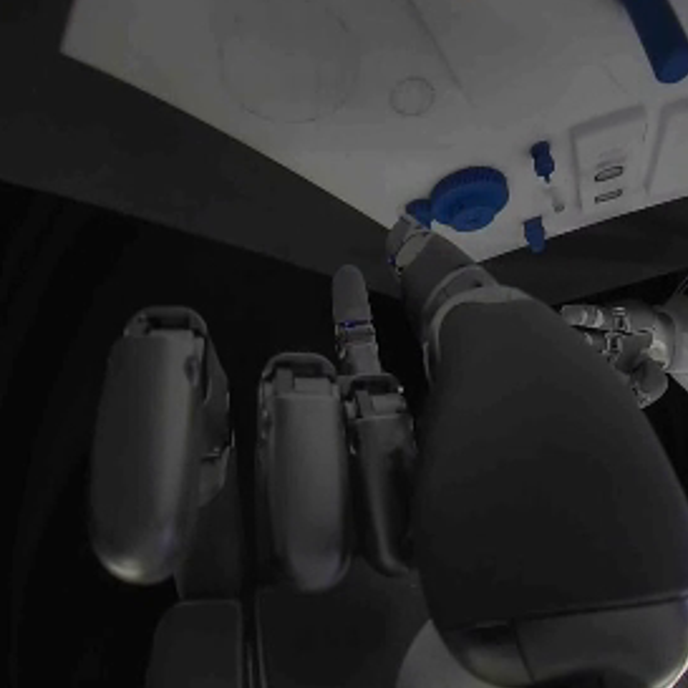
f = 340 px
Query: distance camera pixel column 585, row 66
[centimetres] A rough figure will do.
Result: 12 cm.
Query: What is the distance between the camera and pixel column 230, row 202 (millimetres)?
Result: 237 mm.
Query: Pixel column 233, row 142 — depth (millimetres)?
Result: 181 mm.
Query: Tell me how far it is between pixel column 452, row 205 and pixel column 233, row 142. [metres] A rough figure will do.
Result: 0.15 m.
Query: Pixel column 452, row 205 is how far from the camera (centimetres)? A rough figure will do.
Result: 23 cm.
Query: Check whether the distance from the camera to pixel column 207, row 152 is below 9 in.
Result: Yes.
